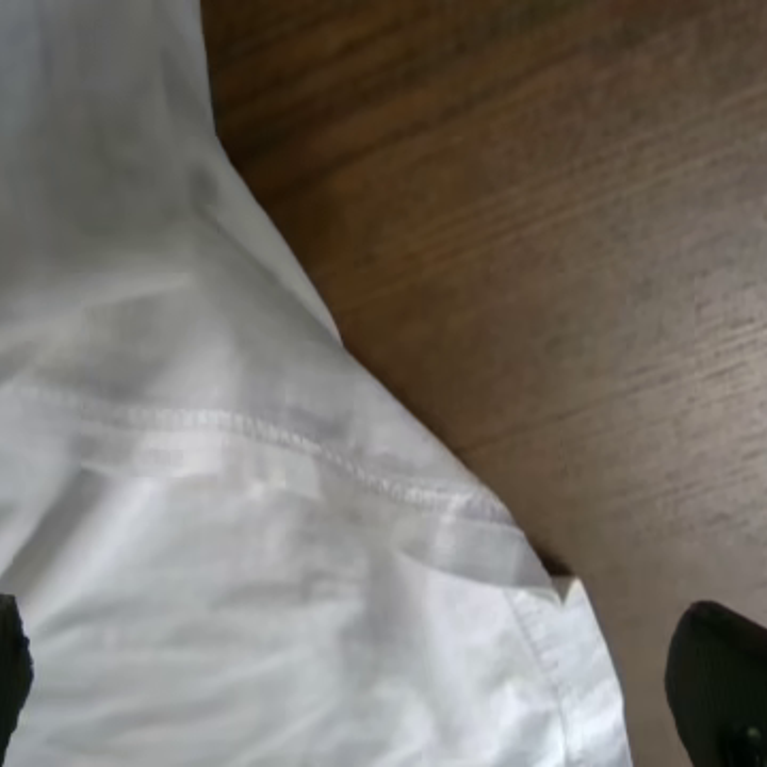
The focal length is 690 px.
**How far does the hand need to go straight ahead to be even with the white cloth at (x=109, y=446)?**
That'd be 7.6 cm.

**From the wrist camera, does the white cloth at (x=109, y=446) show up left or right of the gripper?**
It's left for the white cloth at (x=109, y=446).

